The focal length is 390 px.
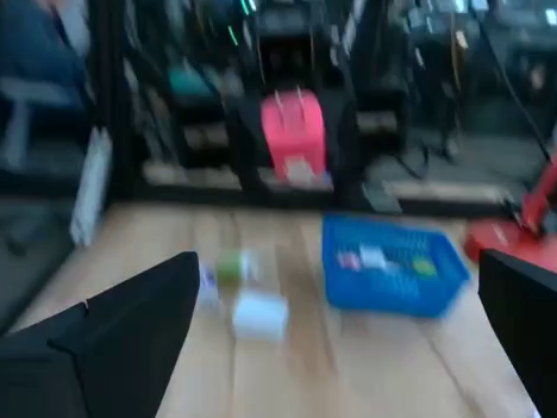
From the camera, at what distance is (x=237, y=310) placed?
14.22 inches

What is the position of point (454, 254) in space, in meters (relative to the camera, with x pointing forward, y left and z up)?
(0.416, -0.196, -0.050)

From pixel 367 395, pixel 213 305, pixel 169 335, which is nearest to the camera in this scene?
pixel 169 335

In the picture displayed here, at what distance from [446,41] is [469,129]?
110.9cm

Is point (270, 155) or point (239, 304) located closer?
point (270, 155)

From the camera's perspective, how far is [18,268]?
436mm

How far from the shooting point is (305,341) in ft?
1.188

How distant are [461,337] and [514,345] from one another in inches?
13.08

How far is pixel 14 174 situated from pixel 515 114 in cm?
535.1

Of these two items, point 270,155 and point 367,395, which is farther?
point 367,395

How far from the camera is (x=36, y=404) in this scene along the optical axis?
0.054 m

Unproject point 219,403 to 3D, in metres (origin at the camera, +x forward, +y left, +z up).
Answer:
(0.296, 0.044, -0.146)

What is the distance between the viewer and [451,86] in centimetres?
443.8

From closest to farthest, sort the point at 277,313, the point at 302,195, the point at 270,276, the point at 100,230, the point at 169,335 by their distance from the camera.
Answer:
the point at 169,335 < the point at 277,313 < the point at 270,276 < the point at 100,230 < the point at 302,195

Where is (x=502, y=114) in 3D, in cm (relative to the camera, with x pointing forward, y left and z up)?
(459.9, -281.8, 118.2)

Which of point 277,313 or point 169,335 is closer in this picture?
point 169,335

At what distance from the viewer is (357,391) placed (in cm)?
31.2

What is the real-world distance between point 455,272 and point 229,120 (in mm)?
290

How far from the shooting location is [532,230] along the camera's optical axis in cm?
52.7

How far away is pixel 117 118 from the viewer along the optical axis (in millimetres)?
552

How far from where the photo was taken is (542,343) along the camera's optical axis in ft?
0.257

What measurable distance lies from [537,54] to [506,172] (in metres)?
1.892

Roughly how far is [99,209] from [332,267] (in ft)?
1.087
